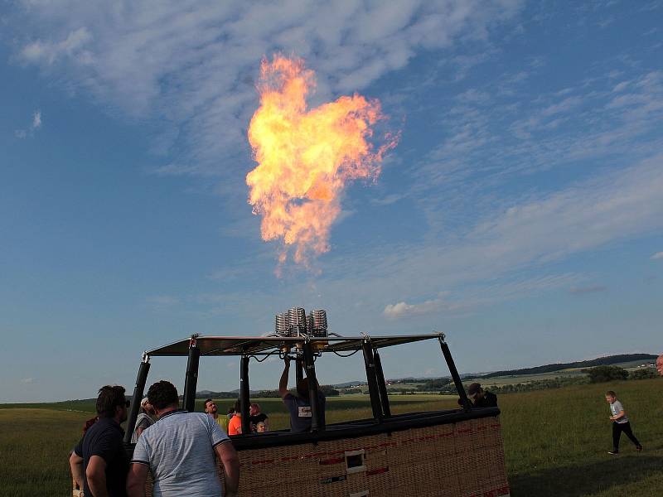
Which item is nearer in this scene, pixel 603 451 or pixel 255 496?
pixel 255 496

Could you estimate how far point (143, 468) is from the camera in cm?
402

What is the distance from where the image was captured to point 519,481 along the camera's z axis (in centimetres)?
1034

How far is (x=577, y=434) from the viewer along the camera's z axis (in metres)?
16.3

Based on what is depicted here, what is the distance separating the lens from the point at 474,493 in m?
7.57

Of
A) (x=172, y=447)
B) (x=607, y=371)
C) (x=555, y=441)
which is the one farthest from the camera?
(x=607, y=371)

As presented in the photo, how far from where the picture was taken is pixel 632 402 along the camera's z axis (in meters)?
24.7

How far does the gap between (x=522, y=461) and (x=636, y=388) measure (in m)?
25.4

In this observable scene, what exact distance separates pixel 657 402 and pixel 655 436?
1062 centimetres

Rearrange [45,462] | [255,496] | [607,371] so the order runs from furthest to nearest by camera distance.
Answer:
[607,371] > [45,462] > [255,496]

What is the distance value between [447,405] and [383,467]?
124 feet

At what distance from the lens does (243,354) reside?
802 centimetres

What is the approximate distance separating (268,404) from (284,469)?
216 ft

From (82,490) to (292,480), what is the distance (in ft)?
6.78

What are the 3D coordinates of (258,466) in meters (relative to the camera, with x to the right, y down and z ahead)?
(-0.72, 2.18, 5.70)

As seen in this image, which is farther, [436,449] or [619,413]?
[619,413]

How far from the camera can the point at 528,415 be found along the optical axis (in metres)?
24.0

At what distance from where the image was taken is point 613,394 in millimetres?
12859

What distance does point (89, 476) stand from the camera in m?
3.92

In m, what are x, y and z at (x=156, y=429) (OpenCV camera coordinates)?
(-1.24, 1.28, 4.06)

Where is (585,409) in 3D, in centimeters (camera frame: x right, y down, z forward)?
(1067, 677, 2406)

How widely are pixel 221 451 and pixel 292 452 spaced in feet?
6.50

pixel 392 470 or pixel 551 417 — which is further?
pixel 551 417
